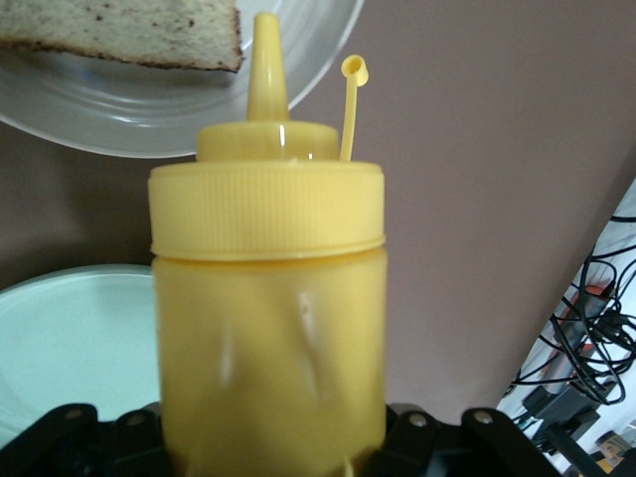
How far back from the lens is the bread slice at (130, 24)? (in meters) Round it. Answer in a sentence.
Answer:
Seen from the camera, the bread slice at (130, 24) lies at a depth of 0.16 meters.
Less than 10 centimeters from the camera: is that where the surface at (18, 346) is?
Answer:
nope
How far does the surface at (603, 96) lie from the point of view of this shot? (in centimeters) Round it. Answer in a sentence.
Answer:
Relative to the camera, the surface at (603, 96) sits at a depth of 32 centimeters.
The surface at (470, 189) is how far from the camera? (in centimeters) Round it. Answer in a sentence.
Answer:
The camera sees the surface at (470, 189) at a depth of 32 centimeters.
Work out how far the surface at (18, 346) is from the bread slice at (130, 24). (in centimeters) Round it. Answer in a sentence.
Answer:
Measured in 3D, the distance from the surface at (18, 346) to the bread slice at (130, 24) is 20 centimeters.
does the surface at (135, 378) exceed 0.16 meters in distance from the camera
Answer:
yep
